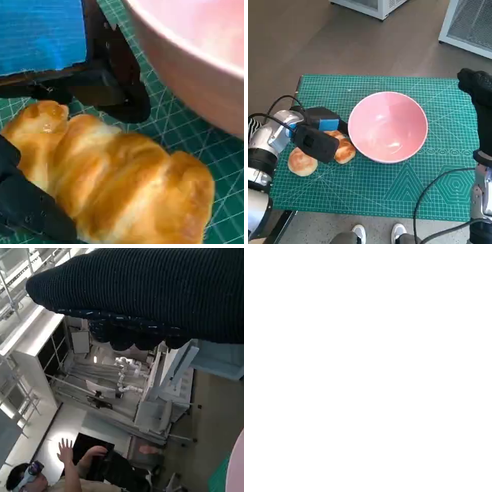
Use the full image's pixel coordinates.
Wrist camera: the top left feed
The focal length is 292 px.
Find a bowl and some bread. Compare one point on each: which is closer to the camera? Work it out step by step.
Bowl: at (221, 43), depth ≈ 19.9 cm
Bread: at (117, 191), depth ≈ 12.6 cm
Comparison: 12.6 < 19.9
Answer: bread
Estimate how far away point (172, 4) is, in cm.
19.1
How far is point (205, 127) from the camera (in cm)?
17.7
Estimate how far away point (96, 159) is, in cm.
13.7
